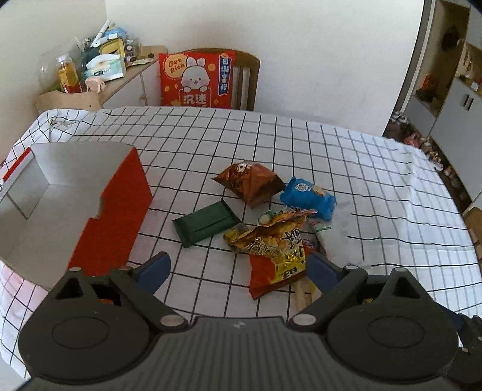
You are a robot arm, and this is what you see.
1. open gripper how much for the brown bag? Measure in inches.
3.0 inches wide.
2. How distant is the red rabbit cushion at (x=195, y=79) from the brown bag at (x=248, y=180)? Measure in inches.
It's about 31.8 inches.
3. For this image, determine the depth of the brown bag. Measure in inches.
About 12.9 inches from the camera.
